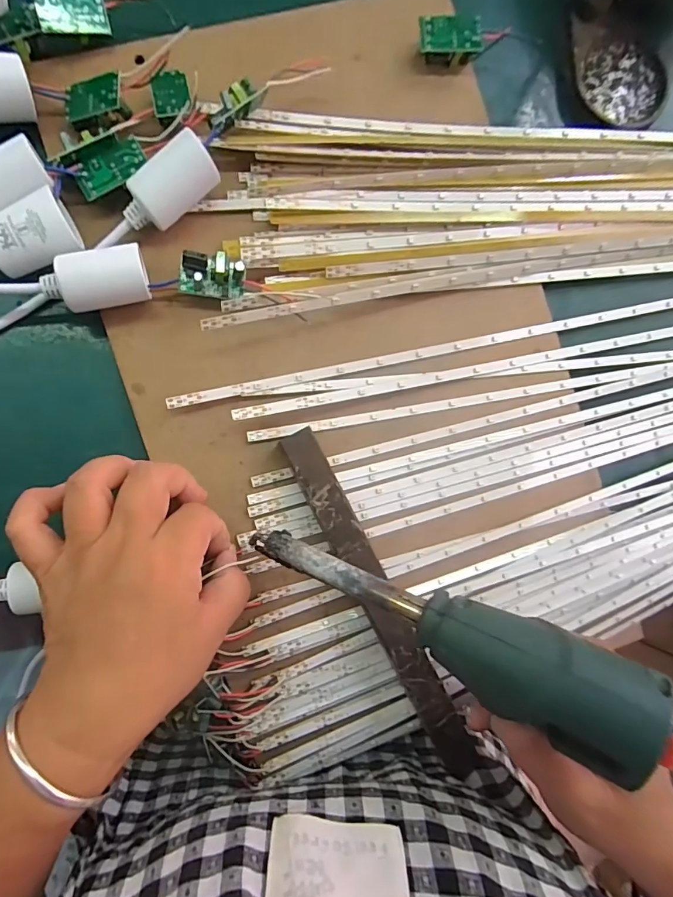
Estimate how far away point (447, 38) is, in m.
0.272
